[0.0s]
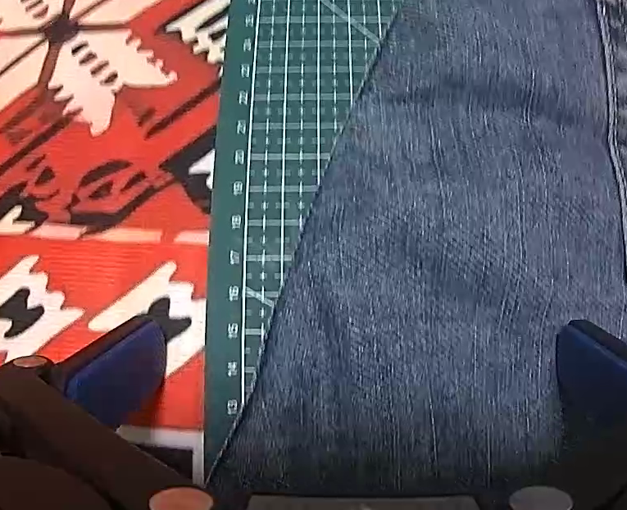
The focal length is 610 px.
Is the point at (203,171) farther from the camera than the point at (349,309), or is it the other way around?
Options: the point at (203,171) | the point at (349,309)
the point at (203,171)
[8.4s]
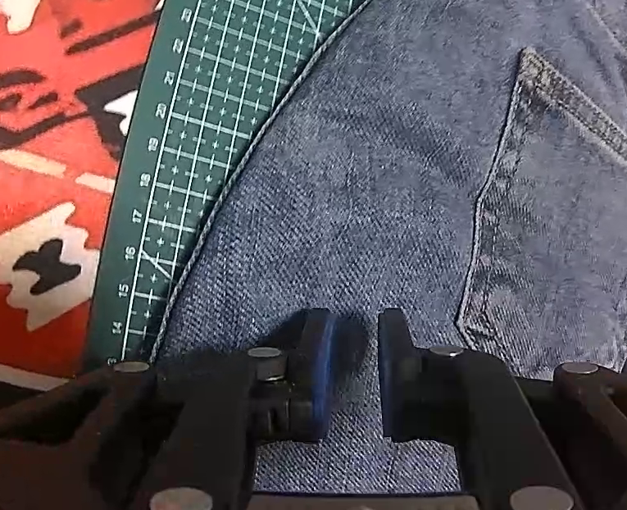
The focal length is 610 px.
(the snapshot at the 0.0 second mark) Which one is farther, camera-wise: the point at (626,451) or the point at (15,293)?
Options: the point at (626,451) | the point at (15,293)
the point at (15,293)
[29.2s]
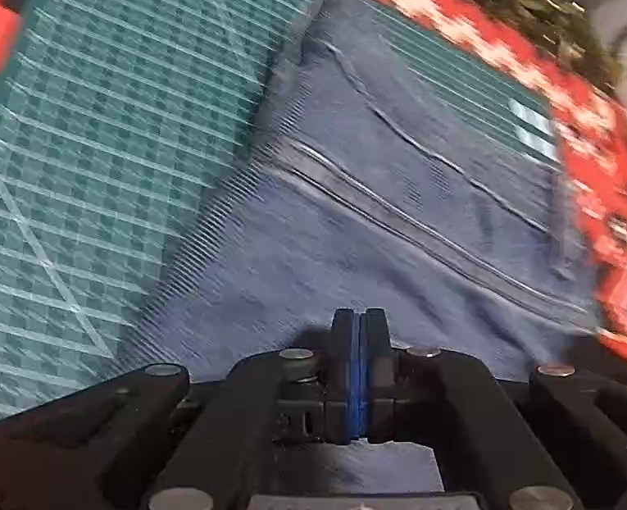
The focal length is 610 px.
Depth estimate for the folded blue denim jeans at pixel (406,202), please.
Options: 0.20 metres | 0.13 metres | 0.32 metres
0.20 metres
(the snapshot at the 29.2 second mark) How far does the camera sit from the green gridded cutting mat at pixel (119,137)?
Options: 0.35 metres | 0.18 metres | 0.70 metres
0.18 metres
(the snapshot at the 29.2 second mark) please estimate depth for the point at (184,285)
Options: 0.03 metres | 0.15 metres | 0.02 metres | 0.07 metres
0.15 metres
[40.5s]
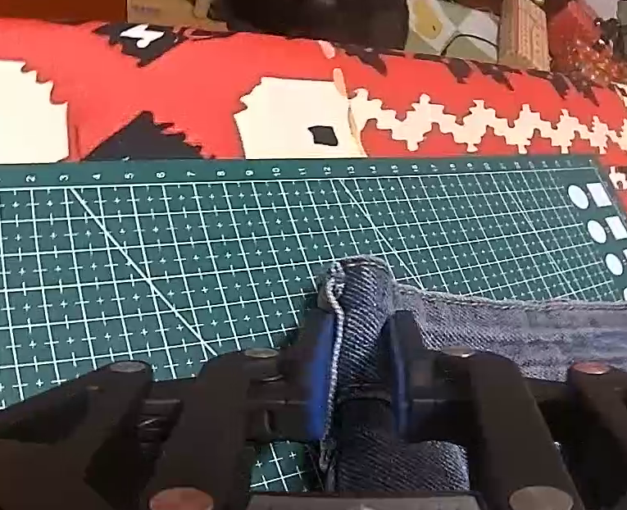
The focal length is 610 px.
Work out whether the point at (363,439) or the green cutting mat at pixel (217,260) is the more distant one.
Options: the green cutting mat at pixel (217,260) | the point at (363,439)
the green cutting mat at pixel (217,260)
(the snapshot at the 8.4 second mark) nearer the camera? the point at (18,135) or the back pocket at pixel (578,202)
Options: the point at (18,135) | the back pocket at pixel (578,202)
the point at (18,135)
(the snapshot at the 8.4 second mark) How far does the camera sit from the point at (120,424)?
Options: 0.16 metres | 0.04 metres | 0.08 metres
0.08 metres
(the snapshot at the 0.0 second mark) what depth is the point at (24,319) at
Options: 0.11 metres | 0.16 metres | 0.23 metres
0.16 metres
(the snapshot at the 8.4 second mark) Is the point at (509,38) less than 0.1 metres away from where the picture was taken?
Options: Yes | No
No
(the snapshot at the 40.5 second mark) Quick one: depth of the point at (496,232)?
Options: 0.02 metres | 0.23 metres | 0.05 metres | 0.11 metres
0.23 metres
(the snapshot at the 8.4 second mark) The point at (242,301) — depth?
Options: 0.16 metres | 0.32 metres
0.16 metres
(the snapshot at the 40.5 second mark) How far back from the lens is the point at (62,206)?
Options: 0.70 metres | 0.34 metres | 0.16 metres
0.16 metres
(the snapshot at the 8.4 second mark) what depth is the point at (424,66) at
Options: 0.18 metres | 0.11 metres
0.18 metres
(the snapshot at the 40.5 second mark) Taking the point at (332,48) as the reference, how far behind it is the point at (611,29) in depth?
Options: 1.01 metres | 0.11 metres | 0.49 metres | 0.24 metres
1.01 metres
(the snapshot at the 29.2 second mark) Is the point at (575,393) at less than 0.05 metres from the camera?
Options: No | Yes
No
